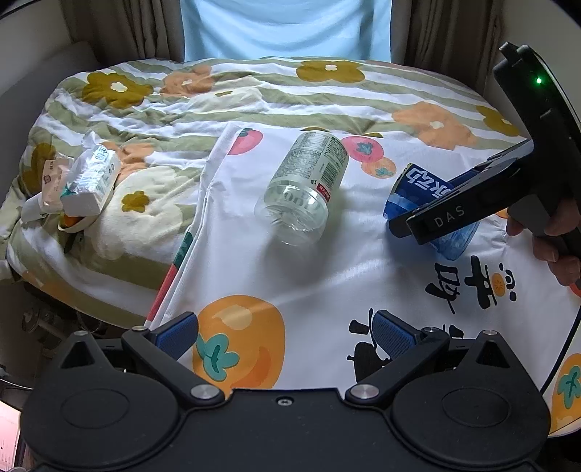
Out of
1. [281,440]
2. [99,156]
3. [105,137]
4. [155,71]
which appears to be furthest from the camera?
[155,71]

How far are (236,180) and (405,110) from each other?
720mm

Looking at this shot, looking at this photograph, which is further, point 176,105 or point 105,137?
point 176,105

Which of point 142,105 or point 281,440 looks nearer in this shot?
point 281,440

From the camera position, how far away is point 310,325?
0.217 metres

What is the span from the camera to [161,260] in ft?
1.662

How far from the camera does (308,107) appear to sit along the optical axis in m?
0.750

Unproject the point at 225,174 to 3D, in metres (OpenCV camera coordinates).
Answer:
(-0.073, -0.096, 0.318)

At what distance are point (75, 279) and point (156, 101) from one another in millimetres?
728

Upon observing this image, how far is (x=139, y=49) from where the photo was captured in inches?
38.01

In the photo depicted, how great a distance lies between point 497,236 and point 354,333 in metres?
0.216

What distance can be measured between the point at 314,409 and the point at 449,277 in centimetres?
23.3

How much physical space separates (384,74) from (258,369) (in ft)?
3.641

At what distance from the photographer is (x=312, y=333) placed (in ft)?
0.700

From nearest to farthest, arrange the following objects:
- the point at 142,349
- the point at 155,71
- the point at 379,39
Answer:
1. the point at 142,349
2. the point at 155,71
3. the point at 379,39

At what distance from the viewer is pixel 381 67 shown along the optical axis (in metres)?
0.892

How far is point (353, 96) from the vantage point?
0.772 meters

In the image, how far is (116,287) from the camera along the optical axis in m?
0.518

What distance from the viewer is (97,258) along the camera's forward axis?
522 millimetres

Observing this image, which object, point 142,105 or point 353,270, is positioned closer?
point 353,270

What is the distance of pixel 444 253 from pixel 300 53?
4.746ft

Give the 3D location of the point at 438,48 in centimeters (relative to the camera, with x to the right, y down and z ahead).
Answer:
(79.9, -106.6, 93.3)

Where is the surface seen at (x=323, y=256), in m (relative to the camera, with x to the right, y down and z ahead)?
(0.036, 0.004, 0.251)
